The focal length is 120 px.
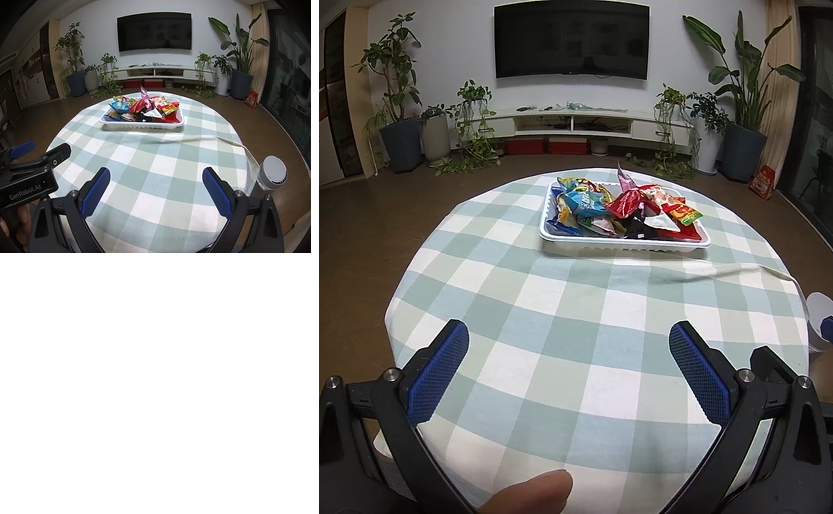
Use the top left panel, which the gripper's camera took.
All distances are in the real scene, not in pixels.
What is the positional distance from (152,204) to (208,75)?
82.18 inches

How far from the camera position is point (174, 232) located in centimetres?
15.1

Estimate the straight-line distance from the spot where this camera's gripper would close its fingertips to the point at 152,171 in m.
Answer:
0.133

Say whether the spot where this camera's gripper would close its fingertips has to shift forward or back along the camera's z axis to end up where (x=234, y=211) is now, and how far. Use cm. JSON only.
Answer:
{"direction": "back", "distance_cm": 8.0}

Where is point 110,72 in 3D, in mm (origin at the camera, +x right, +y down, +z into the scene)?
(-807, -1095, 1782)

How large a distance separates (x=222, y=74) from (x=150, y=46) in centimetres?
135.6

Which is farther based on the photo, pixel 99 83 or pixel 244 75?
pixel 99 83

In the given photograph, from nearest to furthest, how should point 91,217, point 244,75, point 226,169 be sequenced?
point 91,217
point 226,169
point 244,75

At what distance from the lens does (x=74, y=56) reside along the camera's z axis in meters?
1.669

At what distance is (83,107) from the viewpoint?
65.33 inches

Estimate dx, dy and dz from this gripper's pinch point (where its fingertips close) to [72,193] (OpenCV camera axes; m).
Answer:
(-0.061, 0.005, -0.066)

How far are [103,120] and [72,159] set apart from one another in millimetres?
166

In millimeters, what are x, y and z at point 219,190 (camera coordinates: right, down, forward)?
(47, 41, 72)

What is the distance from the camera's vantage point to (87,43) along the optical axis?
1.608 metres

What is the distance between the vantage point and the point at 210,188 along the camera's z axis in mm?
87

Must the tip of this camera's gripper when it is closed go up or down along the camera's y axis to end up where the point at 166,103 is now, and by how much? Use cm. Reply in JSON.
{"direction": "up", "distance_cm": 13.9}

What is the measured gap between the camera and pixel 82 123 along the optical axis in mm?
416

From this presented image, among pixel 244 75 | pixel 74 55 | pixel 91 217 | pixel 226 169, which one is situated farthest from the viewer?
pixel 74 55

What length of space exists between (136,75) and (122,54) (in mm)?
548

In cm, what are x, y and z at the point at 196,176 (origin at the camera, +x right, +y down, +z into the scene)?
(9.1, 9.0, 24.1)

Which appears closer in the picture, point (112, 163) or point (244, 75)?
point (112, 163)

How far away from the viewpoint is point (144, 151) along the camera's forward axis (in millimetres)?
300

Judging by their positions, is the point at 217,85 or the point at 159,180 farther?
the point at 217,85

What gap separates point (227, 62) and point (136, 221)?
252.7 cm

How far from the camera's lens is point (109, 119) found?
1.272 ft

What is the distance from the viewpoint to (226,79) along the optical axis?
1.666 m

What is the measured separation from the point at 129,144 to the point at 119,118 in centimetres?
13.0
